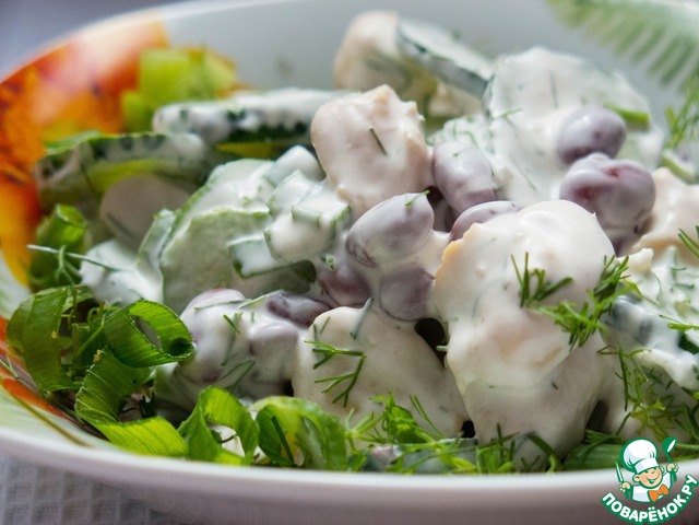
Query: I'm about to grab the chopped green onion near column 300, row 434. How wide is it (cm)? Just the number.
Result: 1.0
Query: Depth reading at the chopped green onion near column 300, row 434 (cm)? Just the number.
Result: 23.0
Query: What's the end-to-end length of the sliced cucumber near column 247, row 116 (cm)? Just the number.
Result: 4.0
